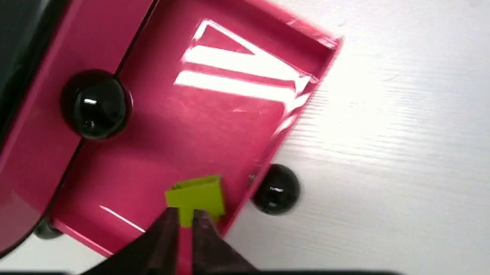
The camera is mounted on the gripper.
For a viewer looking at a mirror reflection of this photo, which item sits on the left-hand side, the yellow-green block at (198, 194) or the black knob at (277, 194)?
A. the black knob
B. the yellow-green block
A

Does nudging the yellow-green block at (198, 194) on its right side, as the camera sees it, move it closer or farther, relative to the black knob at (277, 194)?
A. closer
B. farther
B

